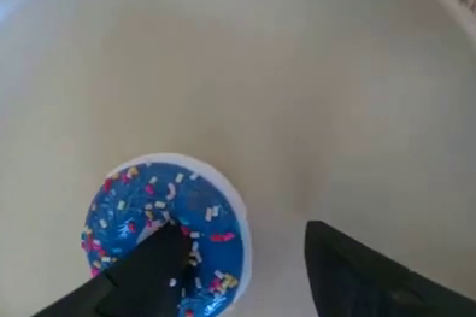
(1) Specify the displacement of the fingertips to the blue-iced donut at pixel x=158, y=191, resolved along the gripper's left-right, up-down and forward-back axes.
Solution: 2.6 cm left / 1.5 cm up / 0.1 cm forward
